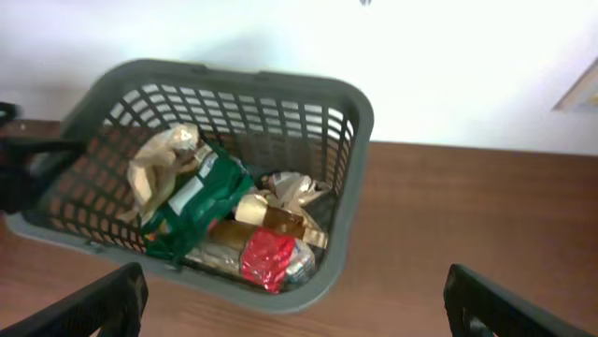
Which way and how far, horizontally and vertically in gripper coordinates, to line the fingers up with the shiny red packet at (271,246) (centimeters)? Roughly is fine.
It's 4 centimeters left and 24 centimeters down.
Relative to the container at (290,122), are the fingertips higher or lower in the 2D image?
In the 2D image, the fingertips appear lower than the container at (290,122).
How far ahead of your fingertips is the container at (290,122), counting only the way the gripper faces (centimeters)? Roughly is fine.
Estimated 41 centimeters.
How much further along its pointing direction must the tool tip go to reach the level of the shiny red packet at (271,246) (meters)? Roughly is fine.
About 0.31 meters.
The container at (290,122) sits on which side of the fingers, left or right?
Going by the photo, left.
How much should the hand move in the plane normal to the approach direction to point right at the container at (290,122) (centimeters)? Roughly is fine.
Move the gripper 1 centimeter left and 7 centimeters down.
